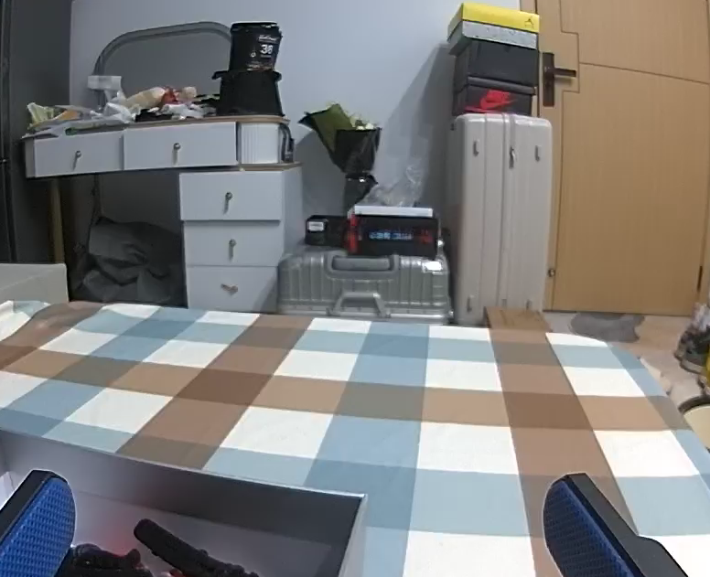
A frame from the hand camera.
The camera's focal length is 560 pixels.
Operator: How much deeper does the surface at <625, 310> sit in the image than the surface at <381, 571> (cm)?
Robot: 194 centimeters
Operator: How much deeper does the surface at <599, 182> sit in the image than the surface at <18, 207> (cm)?
Robot: 28 centimeters
Operator: Let me check the distance from the surface at <92, 210> to the surface at <625, 310>. In cm, please.
Robot: 225 centimeters
Operator: If I'm looking through this camera, how far away is the surface at <624, 227> (cm)?
Robot: 210 centimeters
Operator: How far off is the surface at <305, 81> from whoever took this picture (cm)?
Robot: 205 centimeters
